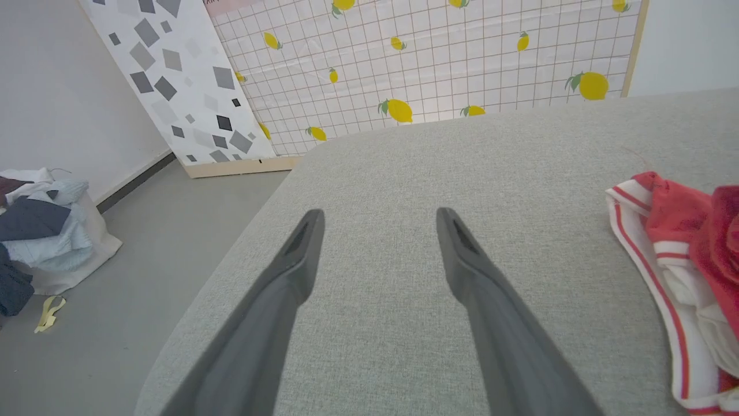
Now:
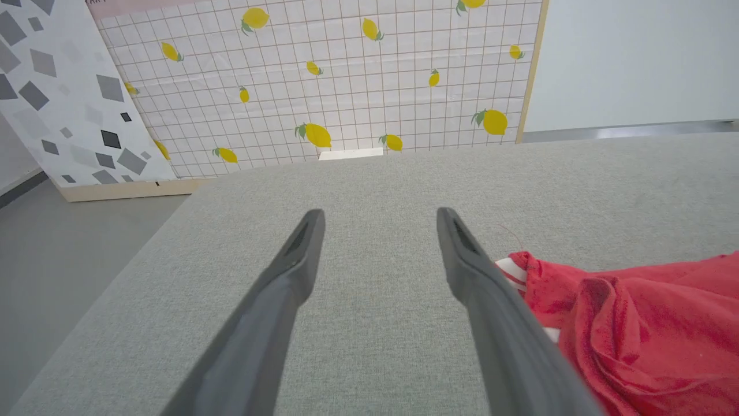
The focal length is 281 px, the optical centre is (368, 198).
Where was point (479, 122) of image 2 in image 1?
[574, 87]
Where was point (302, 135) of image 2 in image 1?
[385, 111]
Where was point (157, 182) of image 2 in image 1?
[260, 160]
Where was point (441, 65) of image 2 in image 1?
[532, 27]
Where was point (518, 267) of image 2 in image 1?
[642, 188]
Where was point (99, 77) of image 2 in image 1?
[215, 69]
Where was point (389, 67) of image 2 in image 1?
[474, 34]
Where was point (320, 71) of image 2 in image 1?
[403, 46]
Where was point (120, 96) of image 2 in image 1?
[231, 84]
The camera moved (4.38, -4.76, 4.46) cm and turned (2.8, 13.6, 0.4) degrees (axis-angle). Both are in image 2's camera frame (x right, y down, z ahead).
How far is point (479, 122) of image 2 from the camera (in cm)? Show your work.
Match in image 1: (574, 87)
Lens distortion: small
Without the rotation = (574, 87) rotated by (-2.8, -13.6, -0.4) degrees = (482, 114)
Parallax in y = 114 - 122 = -8 px, too small to triangulate
Depth ≈ 93.9 cm
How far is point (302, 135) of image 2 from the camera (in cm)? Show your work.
Match in image 1: (385, 111)
Lens distortion: small
Without the rotation = (385, 111) rotated by (-2.8, -13.6, -0.4) degrees = (317, 125)
Parallax in x = 317 - 302 = 15 px
Pixels from centre = 317 - 368 = -51 px
Depth = (focal length * move right - pixels from centre * move ahead) / parallax = (281 * 4.38 - (-51) * 4.46) / 15 = (1230.78 - (-227.46)) / 15 = 1458.24 / 15 = 97.2 cm
